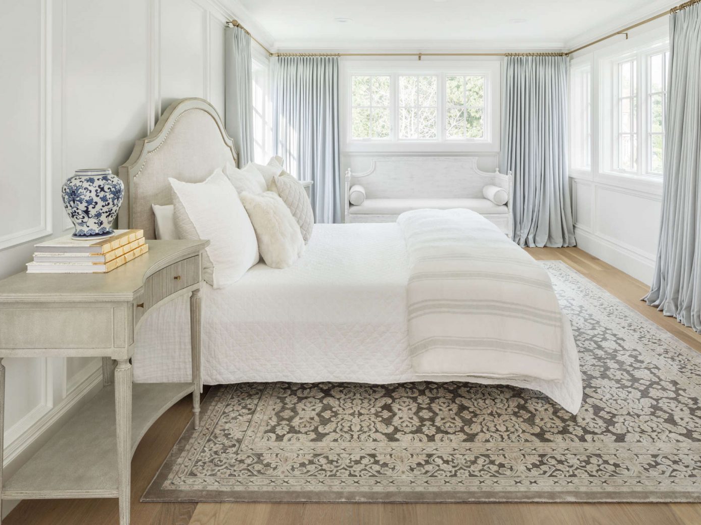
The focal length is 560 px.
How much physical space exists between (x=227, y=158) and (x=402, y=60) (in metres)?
3.44

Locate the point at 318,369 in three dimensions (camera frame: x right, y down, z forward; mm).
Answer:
(-149, 493, 2578)

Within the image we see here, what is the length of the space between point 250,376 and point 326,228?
1.84 m

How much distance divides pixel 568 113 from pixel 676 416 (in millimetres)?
4957

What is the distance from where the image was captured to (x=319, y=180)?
6.79 m

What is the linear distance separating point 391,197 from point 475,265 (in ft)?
14.4

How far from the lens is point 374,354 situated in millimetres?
2566

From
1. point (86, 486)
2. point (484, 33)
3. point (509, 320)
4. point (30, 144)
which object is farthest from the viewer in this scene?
point (484, 33)

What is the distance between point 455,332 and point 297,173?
470 centimetres

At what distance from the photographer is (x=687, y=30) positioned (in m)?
3.90

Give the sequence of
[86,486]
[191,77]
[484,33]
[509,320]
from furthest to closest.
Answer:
[484,33], [191,77], [509,320], [86,486]

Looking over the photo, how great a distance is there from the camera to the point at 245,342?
256 cm

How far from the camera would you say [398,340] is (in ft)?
8.39

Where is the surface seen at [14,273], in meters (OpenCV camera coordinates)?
(-1.15, 0.04, 1.92)

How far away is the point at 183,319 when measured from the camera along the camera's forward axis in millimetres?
2534

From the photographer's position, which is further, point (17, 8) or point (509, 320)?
point (509, 320)

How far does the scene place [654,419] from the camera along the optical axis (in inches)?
95.3

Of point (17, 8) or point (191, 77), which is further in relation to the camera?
point (191, 77)

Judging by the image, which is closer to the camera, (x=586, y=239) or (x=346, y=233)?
(x=346, y=233)

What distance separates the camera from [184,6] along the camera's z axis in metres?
3.56

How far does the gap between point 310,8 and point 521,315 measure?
3699 mm

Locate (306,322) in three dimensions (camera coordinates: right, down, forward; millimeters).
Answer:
(-201, 275, 2561)

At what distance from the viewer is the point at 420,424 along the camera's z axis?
240cm
